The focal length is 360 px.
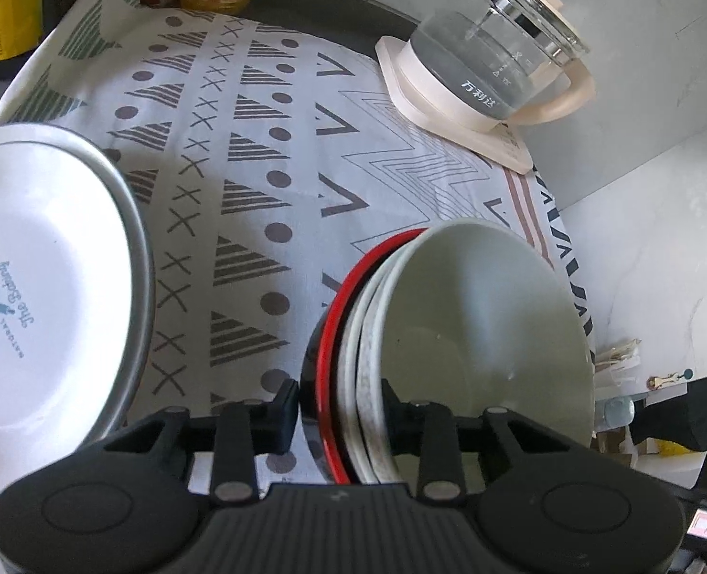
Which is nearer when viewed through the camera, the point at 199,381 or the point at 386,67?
the point at 199,381

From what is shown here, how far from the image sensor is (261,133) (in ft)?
0.83

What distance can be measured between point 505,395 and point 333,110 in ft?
0.91

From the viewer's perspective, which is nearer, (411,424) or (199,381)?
(411,424)

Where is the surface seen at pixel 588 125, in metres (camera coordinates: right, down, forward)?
(0.528, -0.366, 0.604)

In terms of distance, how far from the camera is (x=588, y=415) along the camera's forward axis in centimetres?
15.7

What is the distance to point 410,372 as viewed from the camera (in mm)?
197

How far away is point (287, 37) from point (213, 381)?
34.9 cm

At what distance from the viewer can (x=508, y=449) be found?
0.07 metres

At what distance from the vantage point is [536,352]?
0.626 feet

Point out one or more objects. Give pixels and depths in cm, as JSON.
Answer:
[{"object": "patterned cloth", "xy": [257, 185], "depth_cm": 23.7}, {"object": "pale green bowl", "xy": [476, 318], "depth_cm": 20.5}]

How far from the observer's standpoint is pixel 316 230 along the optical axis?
0.25m

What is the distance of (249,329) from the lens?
0.20 meters

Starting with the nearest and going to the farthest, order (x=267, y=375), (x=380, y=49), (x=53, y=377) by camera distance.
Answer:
(x=53, y=377) → (x=267, y=375) → (x=380, y=49)

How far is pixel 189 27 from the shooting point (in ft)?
0.84

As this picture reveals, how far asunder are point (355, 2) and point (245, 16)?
0.15m

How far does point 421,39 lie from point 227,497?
414mm

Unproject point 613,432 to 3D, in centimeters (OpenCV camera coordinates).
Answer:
(103.7, 55.6, 103.0)
